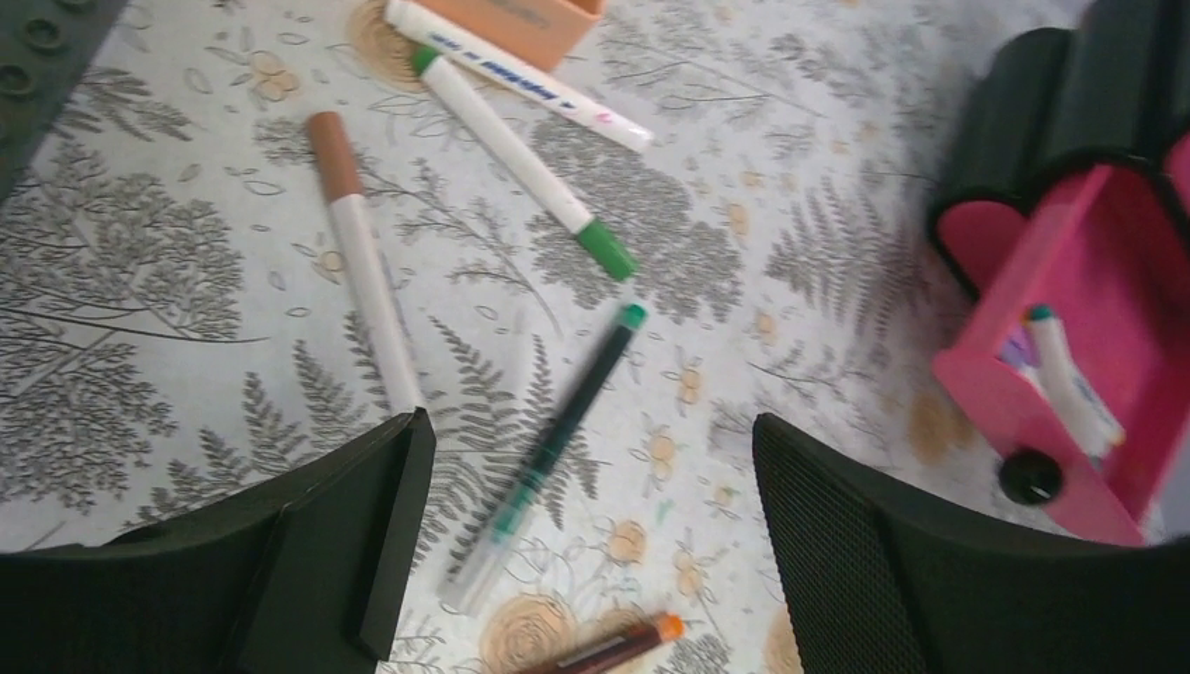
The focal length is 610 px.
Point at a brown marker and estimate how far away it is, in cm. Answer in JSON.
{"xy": [642, 638], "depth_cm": 24.6}
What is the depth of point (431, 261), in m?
0.23
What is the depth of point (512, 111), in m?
0.26
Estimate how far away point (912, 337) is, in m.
0.39
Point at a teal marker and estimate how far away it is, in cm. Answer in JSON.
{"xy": [465, 589], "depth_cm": 20.9}
